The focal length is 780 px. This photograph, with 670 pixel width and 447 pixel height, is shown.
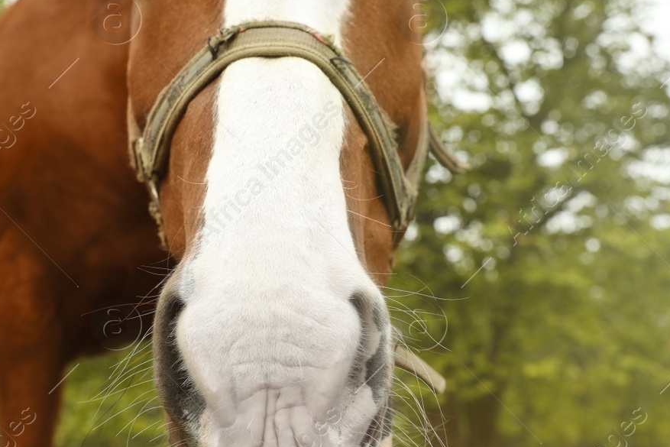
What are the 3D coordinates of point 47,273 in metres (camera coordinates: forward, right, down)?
(2.60, -0.98, 0.17)

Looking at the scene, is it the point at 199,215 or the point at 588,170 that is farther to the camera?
the point at 588,170

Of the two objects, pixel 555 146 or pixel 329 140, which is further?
pixel 555 146

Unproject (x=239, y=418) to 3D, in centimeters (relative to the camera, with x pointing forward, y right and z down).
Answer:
(116, -14, 29)

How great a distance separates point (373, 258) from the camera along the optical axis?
164 centimetres

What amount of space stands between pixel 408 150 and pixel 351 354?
0.92 meters

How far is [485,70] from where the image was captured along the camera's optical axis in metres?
11.1

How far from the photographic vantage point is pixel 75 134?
2.56 meters

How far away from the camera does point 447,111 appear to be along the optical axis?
9.68 meters

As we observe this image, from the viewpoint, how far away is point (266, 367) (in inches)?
45.1

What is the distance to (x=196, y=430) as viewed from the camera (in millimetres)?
1282

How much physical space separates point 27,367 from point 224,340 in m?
1.64

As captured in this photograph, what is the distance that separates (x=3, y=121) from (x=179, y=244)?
136 cm

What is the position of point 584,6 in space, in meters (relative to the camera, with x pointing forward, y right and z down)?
(11.73, 3.69, -3.23)

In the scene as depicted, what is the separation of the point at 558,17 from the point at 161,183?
10705 millimetres

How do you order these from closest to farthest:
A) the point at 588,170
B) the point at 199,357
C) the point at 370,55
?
the point at 199,357
the point at 370,55
the point at 588,170

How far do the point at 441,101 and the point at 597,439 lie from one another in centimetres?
625

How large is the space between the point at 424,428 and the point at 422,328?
404mm

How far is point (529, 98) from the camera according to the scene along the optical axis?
38.2 ft

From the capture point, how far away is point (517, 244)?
10621 millimetres

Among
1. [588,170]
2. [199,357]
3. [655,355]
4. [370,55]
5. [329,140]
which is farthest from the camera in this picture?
[655,355]

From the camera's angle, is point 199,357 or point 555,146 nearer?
point 199,357

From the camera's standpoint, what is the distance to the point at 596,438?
501 inches
